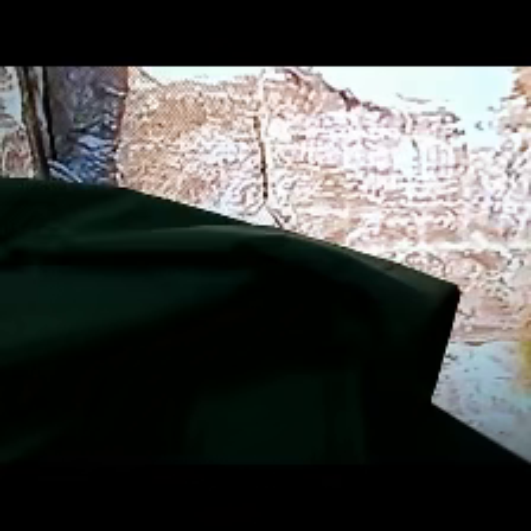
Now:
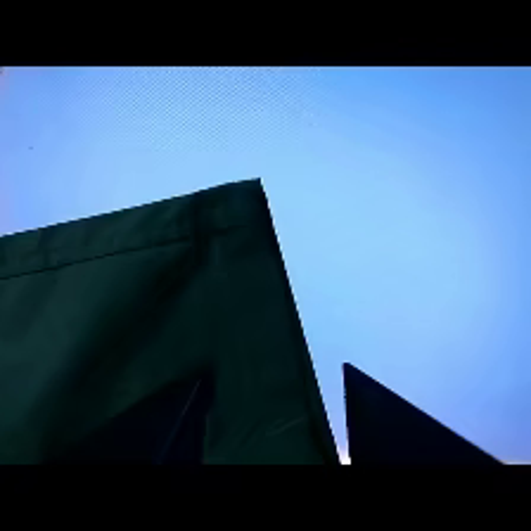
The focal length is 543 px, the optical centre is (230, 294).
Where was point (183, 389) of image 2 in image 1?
on the gripper
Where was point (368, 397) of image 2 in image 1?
on the gripper
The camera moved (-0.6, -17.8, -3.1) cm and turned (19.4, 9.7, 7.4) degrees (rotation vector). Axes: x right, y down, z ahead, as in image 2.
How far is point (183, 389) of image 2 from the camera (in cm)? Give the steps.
In image 1: it moves with the camera, so can't triangulate
Depth by eye ≈ 14.0 cm
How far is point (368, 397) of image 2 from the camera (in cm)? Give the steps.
In image 1: it moves with the camera, so can't triangulate
Depth by eye ≈ 13.8 cm
